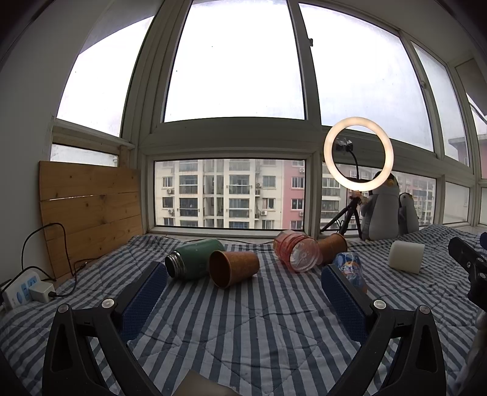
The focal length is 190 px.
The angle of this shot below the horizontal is 4°.
